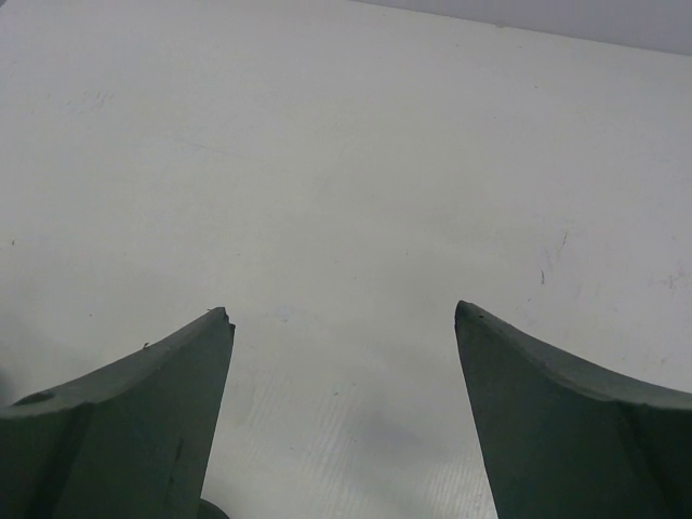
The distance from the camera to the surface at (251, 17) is 0.53 meters.
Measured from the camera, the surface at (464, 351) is 0.14 meters away.
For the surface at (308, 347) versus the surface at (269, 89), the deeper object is the surface at (269, 89).
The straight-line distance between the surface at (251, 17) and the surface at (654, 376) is 0.57 meters.
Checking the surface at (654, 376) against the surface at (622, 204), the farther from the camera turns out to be the surface at (622, 204).
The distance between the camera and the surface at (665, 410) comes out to 0.05 meters.
